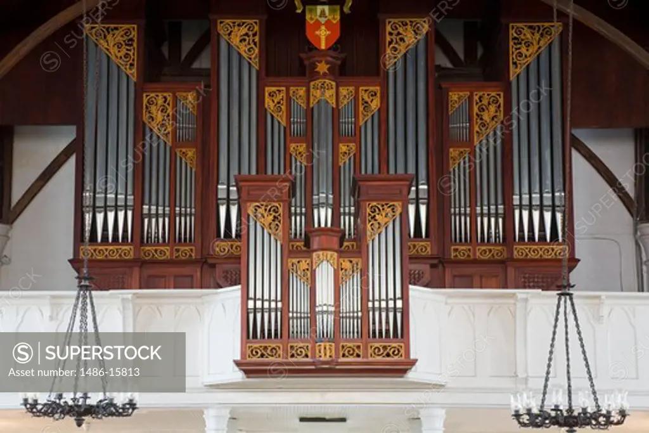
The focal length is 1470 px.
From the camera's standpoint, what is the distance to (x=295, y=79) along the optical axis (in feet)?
64.4

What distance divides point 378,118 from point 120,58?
141 inches

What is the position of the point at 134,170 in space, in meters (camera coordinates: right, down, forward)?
(-2.53, -0.61, 19.48)

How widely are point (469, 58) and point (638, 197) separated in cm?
315

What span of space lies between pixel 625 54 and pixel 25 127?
28.5ft

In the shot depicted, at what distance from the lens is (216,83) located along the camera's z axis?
64.8 ft

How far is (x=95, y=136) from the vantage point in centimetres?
1964

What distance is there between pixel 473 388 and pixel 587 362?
7.76 ft

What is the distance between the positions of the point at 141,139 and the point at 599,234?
673 centimetres

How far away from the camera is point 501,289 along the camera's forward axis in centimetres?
1820

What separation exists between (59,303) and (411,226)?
15.3 feet

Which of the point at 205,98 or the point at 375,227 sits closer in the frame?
the point at 375,227

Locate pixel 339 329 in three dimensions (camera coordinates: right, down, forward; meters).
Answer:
(0.17, 1.29, 16.64)

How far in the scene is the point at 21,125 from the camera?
829 inches

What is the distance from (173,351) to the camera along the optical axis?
17.5 m

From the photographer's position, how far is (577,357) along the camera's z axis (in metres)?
17.5

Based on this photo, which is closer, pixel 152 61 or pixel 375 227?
pixel 375 227

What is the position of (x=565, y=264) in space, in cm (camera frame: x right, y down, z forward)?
(270, 53, 1644)

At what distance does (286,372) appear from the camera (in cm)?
1662

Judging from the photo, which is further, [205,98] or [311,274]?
[205,98]

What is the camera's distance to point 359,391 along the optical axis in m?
17.4
